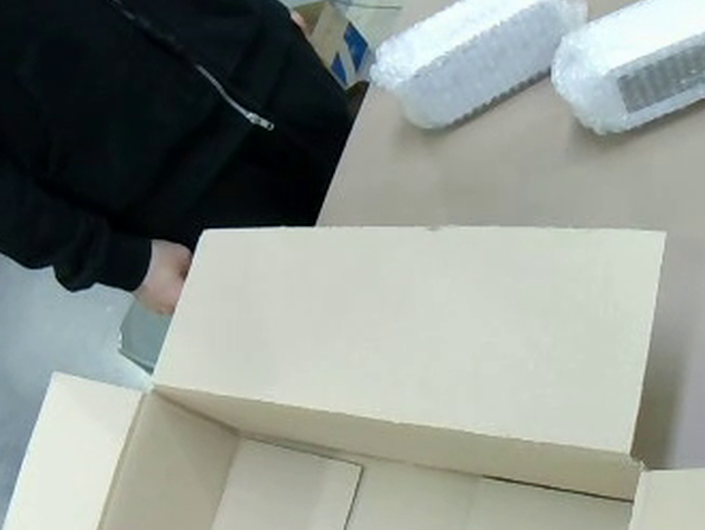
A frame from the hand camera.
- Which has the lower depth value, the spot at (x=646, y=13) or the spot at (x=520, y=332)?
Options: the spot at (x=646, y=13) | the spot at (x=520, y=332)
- the spot at (x=520, y=332)
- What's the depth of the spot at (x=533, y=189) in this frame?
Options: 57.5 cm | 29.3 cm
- 57.5 cm
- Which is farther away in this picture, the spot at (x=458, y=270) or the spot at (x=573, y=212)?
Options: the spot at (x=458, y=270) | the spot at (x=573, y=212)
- the spot at (x=573, y=212)
